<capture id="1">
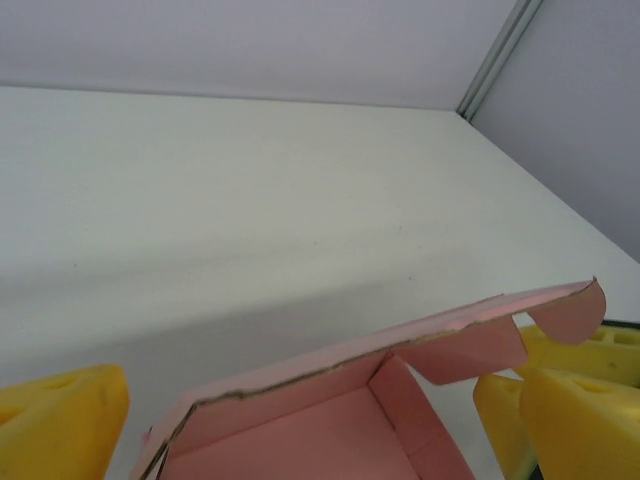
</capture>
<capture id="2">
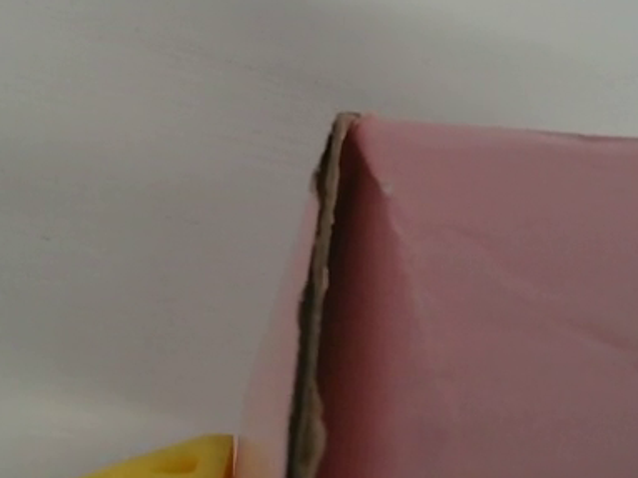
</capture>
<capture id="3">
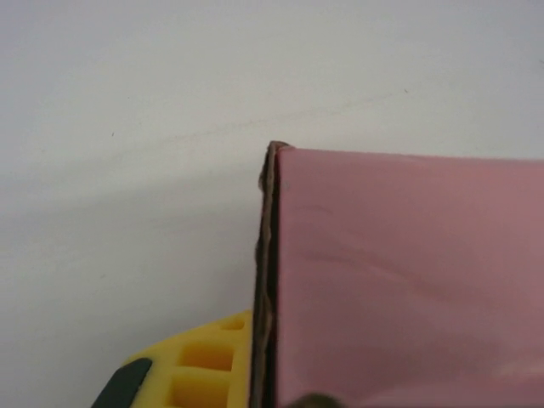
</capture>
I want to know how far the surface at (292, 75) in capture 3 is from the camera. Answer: approximately 233 millimetres
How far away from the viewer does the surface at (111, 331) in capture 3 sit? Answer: approximately 135 millimetres
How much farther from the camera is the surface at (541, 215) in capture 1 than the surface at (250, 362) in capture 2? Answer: 326 millimetres
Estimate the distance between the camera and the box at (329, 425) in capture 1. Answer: approximately 246 millimetres
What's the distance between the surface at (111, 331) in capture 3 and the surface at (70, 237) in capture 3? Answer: approximately 55 millimetres
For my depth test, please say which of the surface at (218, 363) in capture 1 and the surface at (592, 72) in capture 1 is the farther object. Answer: the surface at (592, 72) in capture 1
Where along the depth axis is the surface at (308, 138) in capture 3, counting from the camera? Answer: approximately 197 millimetres
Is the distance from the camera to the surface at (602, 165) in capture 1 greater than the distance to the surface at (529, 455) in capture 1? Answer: yes
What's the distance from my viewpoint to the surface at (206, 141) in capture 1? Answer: approximately 429 millimetres
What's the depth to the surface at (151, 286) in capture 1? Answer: approximately 281 millimetres
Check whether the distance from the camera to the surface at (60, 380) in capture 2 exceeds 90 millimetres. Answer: yes
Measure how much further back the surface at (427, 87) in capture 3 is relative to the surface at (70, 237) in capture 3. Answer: approximately 61 millimetres
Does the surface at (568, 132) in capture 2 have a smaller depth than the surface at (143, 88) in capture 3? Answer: no
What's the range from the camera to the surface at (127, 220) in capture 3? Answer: approximately 166 millimetres
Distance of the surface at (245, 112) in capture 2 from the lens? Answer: approximately 235 millimetres
